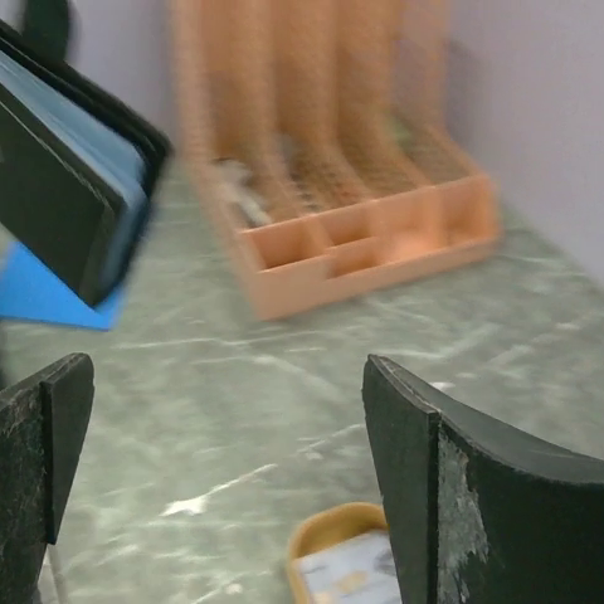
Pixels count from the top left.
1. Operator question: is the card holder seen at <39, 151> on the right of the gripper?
No.
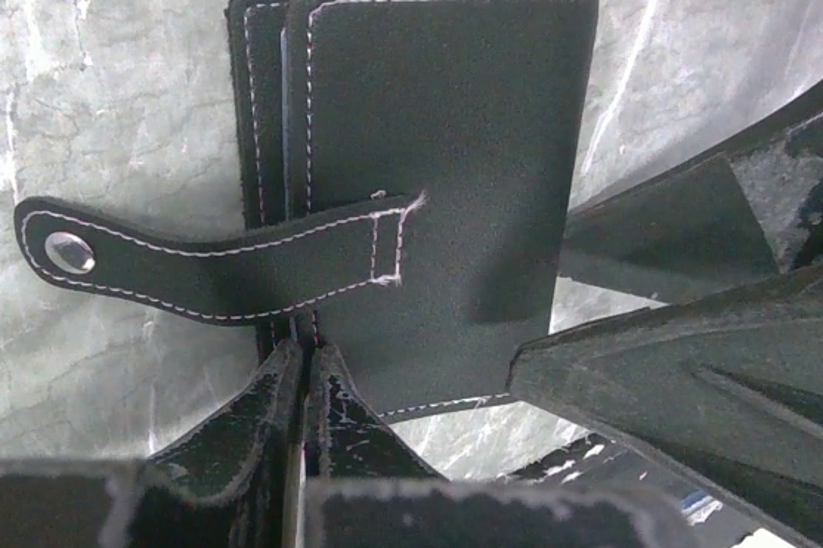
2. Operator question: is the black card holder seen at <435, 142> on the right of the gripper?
Yes.
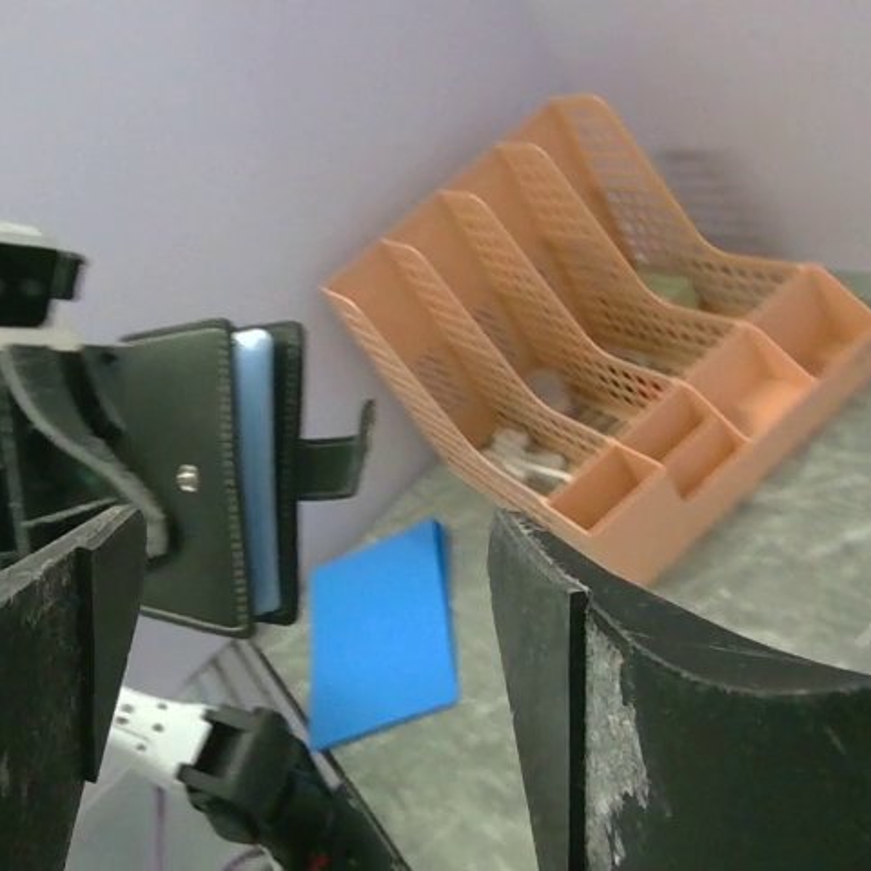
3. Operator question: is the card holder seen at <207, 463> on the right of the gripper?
No.
